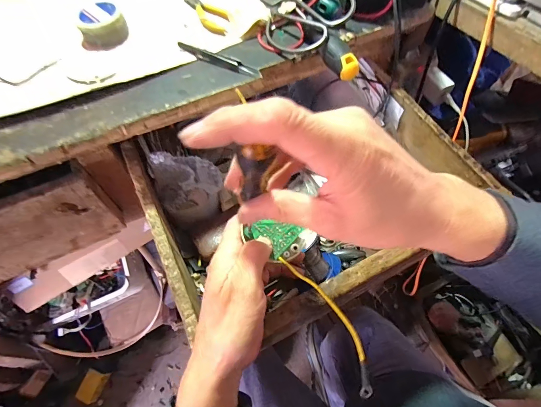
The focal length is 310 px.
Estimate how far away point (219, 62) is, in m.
0.350
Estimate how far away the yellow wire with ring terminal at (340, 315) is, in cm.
23.7
